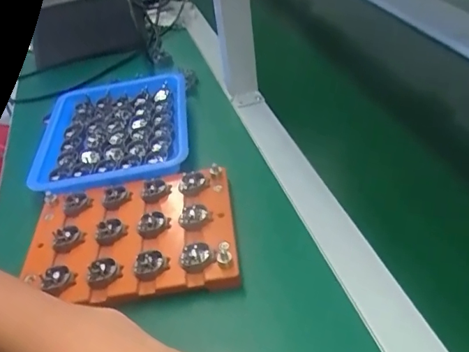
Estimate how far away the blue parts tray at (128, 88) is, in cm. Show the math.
Edge pixels: (28, 172), (188, 144)
Real size ≈ 19.9 cm
Size in the image = sqrt((188 - 28)^2 + (172 - 144)^2) = 162 px
Focal length ≈ 490 px
Depth = focal length * real size / size in the image = 490 * 19.9 / 162 = 60.2 cm
